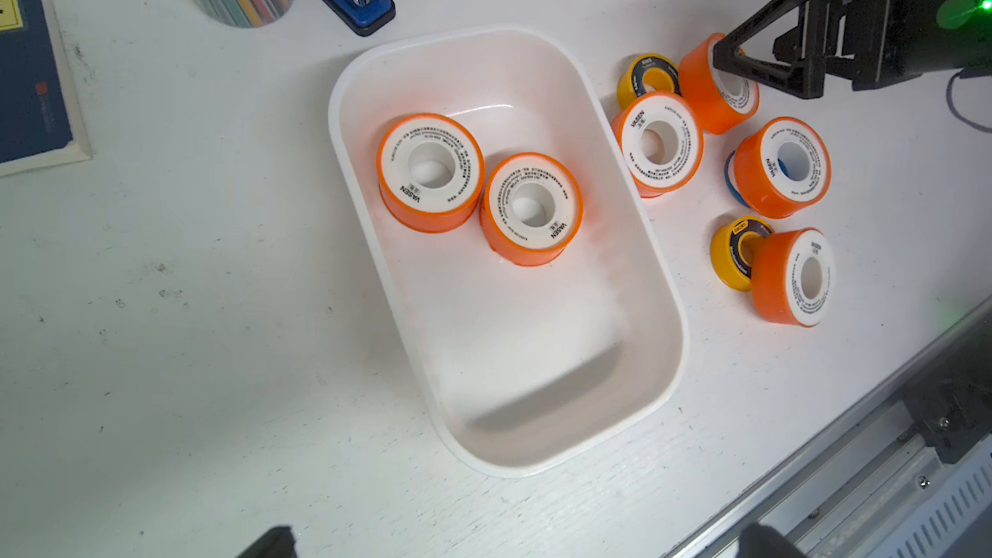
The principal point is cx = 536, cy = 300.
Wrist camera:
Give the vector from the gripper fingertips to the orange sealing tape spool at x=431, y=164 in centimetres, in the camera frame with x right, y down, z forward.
(-6.8, -13.6, 20.5)
